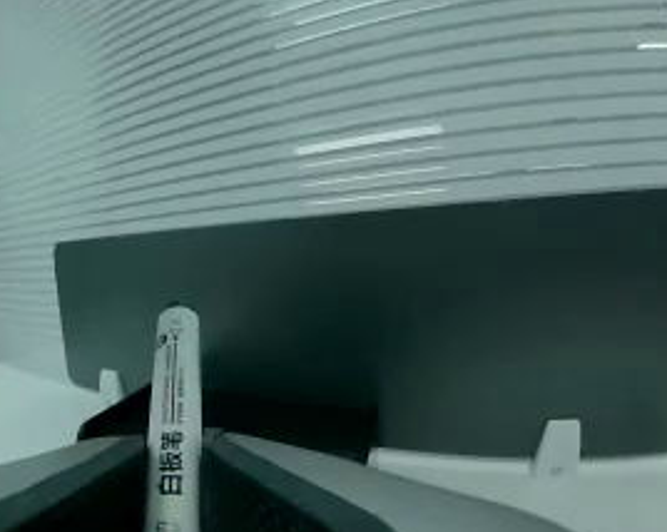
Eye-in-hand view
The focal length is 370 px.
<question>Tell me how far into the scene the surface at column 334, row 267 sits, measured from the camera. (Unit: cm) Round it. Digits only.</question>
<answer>37</answer>
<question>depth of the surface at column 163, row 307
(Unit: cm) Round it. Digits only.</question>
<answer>42</answer>
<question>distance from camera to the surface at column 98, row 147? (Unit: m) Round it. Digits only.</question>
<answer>0.47</answer>
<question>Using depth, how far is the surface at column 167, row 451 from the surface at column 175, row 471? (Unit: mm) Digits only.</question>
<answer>6</answer>
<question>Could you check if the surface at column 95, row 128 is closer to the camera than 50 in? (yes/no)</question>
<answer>yes</answer>
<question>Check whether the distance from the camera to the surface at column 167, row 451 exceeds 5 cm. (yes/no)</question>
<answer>yes</answer>
